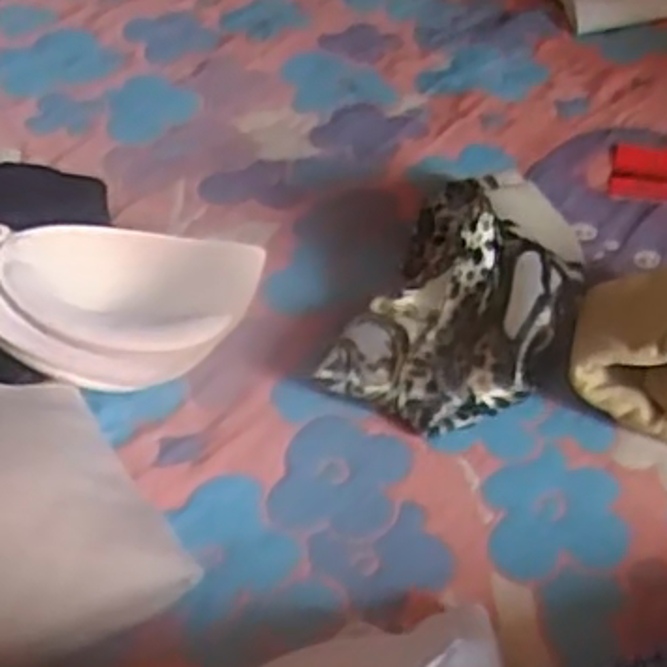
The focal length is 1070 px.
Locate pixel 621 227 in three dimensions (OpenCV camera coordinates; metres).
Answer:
(0.212, -0.078, 0.765)

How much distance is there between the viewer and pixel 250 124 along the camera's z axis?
898mm

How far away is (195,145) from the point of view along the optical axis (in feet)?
2.868

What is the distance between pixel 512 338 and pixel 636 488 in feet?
0.370

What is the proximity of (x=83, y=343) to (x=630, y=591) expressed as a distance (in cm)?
33.9

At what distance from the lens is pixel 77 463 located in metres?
0.563

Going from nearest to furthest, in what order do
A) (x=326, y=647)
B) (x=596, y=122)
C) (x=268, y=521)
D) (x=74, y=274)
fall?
(x=326, y=647) → (x=268, y=521) → (x=74, y=274) → (x=596, y=122)

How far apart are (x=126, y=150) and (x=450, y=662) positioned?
0.550 meters

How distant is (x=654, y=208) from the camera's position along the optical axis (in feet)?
2.537

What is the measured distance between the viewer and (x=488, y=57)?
3.160ft

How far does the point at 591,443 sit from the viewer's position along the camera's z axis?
2.025 feet

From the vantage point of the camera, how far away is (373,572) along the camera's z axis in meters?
0.562

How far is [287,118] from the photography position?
0.901 meters

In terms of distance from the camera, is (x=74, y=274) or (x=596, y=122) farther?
(x=596, y=122)

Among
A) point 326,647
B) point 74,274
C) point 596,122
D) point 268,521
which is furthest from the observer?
point 596,122

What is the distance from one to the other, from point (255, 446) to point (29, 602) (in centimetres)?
15.9

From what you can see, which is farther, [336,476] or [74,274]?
[74,274]

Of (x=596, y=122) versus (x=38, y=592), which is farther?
(x=596, y=122)

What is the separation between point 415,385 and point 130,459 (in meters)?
0.166

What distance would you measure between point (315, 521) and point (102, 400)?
150 mm

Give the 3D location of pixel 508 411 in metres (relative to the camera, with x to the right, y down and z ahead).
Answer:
(0.106, 0.047, 0.634)

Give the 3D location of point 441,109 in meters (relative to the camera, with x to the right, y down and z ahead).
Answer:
(0.092, -0.189, 0.895)

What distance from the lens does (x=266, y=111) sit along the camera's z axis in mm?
909
